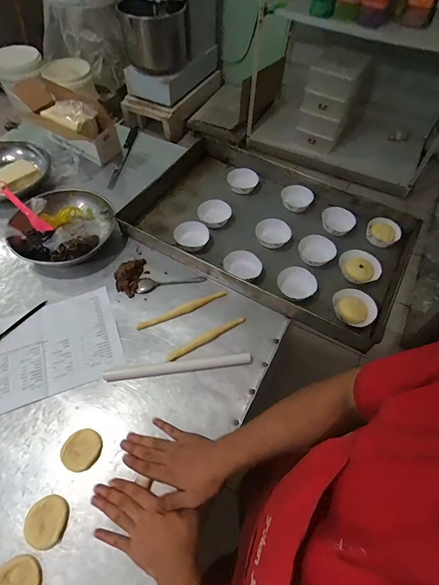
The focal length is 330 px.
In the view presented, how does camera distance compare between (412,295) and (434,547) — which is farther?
(412,295)

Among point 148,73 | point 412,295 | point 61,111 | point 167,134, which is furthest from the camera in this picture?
point 167,134

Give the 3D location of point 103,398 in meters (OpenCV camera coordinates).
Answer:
(-0.219, 0.199, 0.623)

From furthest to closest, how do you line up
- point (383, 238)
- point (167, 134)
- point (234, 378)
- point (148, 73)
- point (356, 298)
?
point (167, 134)
point (148, 73)
point (383, 238)
point (356, 298)
point (234, 378)

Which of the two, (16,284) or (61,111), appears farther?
(61,111)

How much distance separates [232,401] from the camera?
2.054ft

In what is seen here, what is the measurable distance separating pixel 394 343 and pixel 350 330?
111.7cm

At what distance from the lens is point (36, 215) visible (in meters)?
0.811

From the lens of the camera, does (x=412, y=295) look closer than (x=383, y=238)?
No

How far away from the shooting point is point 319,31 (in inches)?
72.52

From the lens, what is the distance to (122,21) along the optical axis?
1921mm

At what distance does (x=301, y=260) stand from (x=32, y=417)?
657mm

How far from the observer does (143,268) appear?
0.797 meters

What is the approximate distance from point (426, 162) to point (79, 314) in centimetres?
211.2

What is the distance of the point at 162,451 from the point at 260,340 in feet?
0.936

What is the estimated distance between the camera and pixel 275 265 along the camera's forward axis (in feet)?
2.632

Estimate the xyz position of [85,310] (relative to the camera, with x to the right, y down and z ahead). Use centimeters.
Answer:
(-29.3, 3.9, 72.5)

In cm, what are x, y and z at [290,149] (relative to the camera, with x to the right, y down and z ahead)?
(49.9, -100.3, 232.1)

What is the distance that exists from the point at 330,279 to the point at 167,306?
380 mm

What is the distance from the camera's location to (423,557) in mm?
206

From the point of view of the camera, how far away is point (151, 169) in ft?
3.341

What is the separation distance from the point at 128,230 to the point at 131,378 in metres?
0.365

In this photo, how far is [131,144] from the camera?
1.033 meters
